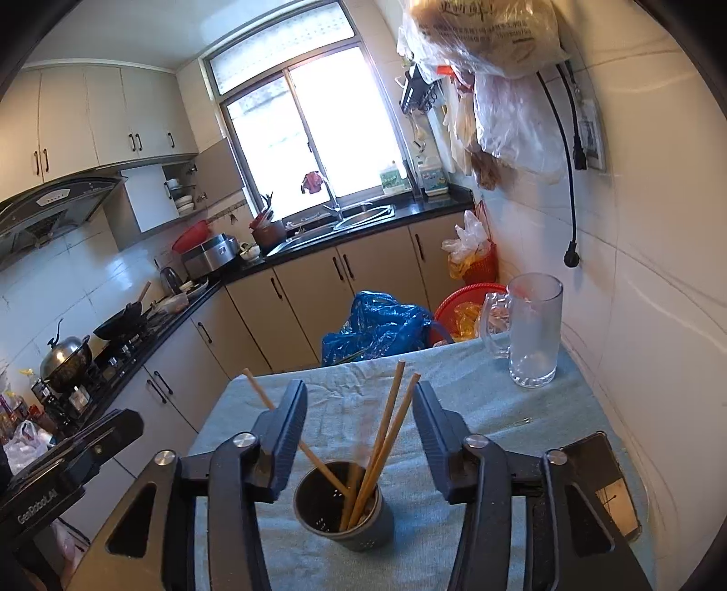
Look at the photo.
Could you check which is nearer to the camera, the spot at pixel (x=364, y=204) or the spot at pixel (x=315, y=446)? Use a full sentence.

Looking at the spot at pixel (x=364, y=204) and the spot at pixel (x=315, y=446), what sits nearer the lens is the spot at pixel (x=315, y=446).

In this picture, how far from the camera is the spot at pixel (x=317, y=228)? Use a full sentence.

The estimated depth of the spot at pixel (x=317, y=228) from the camera is 170.3 centimetres.

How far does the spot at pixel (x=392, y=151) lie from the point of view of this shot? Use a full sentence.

The camera sees the spot at pixel (x=392, y=151) at a depth of 161.7 centimetres.

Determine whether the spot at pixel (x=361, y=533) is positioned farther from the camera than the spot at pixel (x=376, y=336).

no

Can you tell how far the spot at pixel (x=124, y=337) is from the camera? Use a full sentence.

Relative to the camera, the spot at pixel (x=124, y=337) sits at a depth of 97.7 centimetres.

